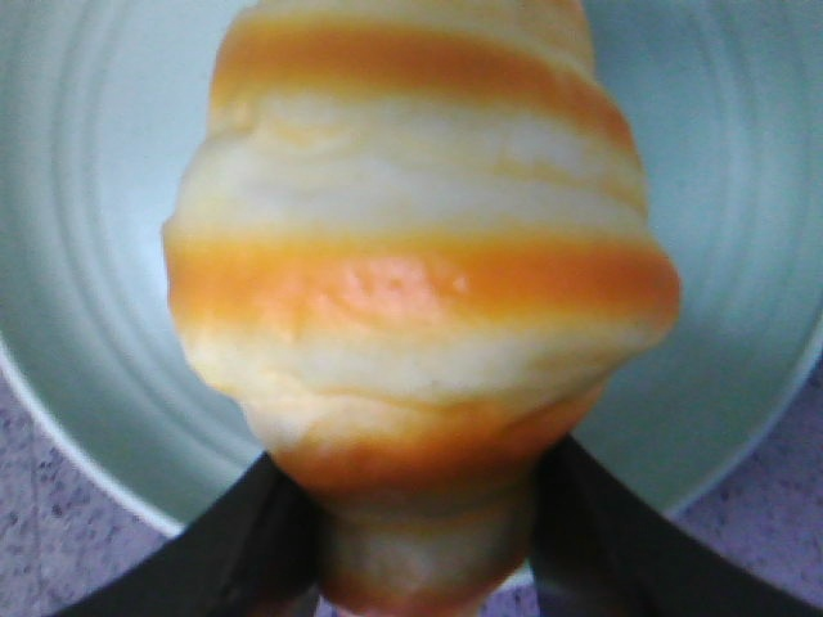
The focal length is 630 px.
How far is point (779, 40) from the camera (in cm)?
14.3
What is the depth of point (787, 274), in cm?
14.6
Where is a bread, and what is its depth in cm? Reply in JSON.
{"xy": [418, 269], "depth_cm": 7.2}
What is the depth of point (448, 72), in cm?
7.7
